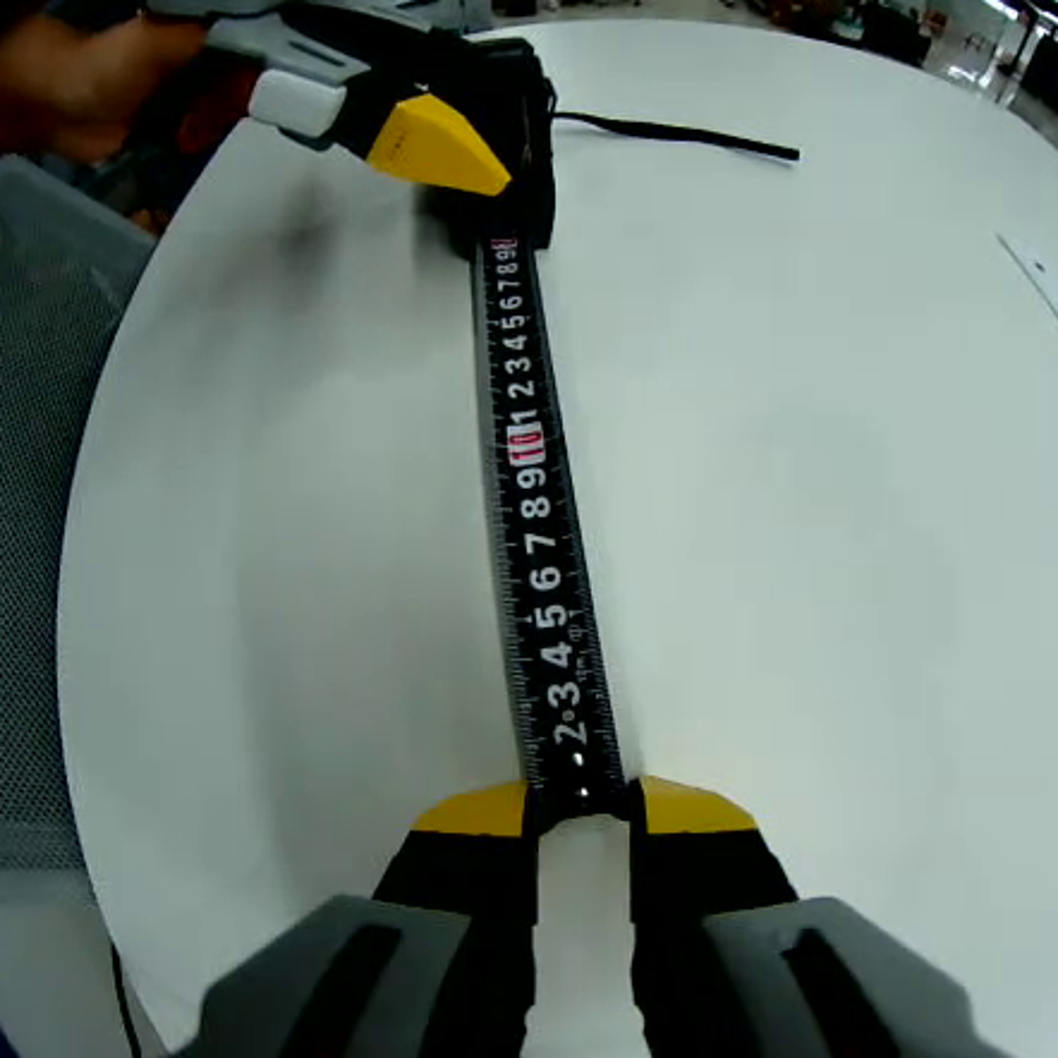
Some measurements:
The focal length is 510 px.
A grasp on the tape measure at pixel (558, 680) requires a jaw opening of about 0.023 meters.
